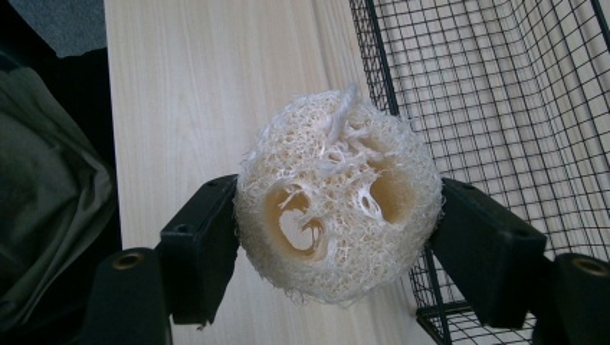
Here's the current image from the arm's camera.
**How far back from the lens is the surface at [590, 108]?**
Around 0.266m.

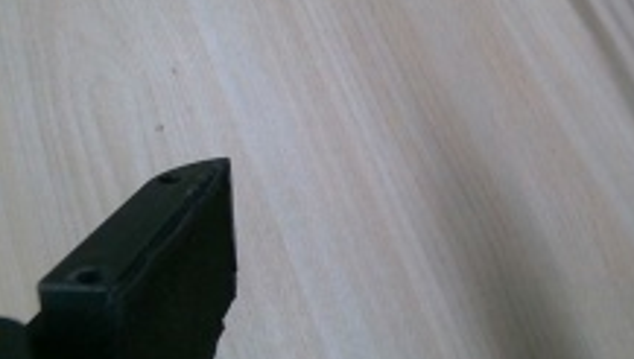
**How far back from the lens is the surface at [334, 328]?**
Around 0.170m.

